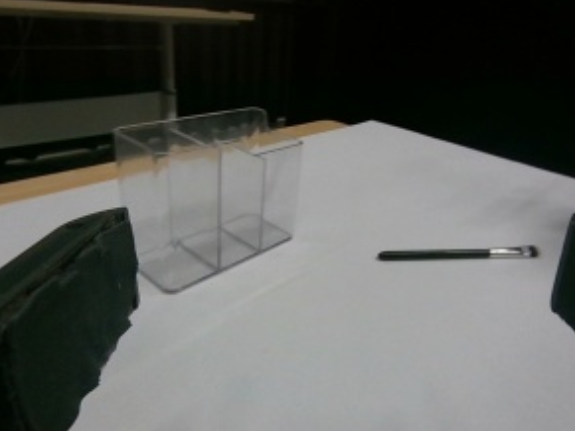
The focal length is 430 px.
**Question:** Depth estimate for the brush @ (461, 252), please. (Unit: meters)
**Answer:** 0.366 m

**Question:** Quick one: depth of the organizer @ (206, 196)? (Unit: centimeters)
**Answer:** 28.3 cm

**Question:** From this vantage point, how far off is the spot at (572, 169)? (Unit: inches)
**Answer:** 26.1 in

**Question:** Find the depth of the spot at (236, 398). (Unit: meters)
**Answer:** 0.222 m

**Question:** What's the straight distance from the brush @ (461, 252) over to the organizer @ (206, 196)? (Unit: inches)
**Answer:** 8.8 in

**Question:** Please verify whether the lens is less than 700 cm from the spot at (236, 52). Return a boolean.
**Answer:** true

